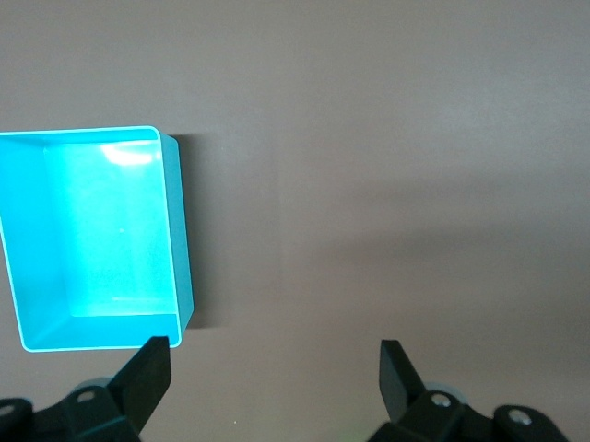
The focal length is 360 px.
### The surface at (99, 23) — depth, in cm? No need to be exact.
~54 cm

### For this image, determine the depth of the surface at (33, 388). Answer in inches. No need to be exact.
~26 in

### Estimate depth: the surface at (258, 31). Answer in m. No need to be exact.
~0.54 m

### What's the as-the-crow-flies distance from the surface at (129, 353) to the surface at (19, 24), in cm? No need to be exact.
~56 cm

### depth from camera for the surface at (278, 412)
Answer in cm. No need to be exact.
~66 cm

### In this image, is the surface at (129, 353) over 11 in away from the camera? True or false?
true

